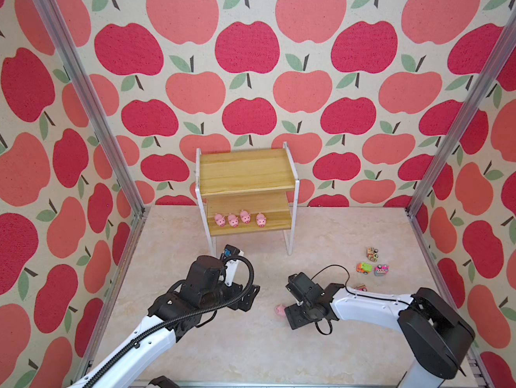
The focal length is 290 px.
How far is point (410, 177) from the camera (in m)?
1.15
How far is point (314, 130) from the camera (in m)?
1.02
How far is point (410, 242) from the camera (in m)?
1.12
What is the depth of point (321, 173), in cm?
115.2
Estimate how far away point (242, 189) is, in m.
0.82
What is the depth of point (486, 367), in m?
0.87
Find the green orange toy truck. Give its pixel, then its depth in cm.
(364, 268), 101.4 cm
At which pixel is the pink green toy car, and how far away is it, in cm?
(380, 271), 100.8 cm
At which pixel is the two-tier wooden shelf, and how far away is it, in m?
(251, 191), 0.817 m
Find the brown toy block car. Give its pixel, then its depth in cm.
(372, 254), 105.6 cm
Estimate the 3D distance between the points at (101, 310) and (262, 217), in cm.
64.6
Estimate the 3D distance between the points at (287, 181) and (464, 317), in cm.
75.4
